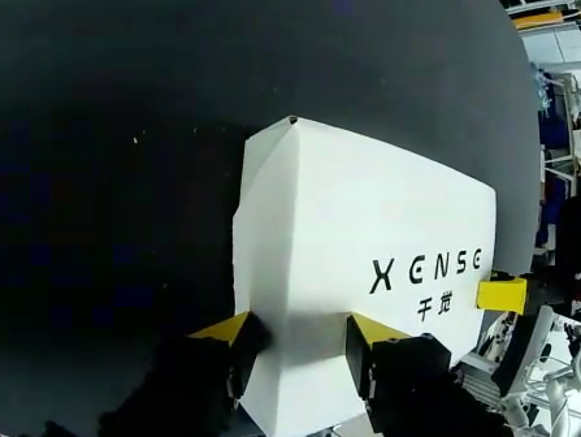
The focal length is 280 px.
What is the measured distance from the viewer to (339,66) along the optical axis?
142 mm

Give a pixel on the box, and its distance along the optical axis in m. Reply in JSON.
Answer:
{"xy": [341, 224], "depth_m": 0.099}

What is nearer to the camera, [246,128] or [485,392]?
[246,128]

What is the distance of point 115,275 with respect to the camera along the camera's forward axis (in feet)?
0.327

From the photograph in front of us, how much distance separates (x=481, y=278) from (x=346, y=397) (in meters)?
0.145

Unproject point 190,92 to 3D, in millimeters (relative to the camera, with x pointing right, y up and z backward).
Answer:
(-45, 55, -107)

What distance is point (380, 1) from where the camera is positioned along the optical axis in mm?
154

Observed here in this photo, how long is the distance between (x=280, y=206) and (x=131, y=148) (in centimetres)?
6.8

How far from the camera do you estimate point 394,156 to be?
0.111 m

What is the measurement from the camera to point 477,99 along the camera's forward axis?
23.2 cm

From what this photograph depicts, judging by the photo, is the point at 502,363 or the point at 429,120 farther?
the point at 502,363

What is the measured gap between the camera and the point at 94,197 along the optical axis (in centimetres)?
9.3

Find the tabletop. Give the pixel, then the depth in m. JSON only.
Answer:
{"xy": [81, 172], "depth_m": 0.089}

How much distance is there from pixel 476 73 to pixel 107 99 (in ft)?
1.138

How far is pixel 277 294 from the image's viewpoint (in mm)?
94

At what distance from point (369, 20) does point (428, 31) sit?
0.272 ft

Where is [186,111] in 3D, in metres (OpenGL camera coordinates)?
(-0.046, 0.047, -0.108)

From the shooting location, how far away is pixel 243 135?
12.2 cm

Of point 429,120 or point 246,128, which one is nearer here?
point 246,128
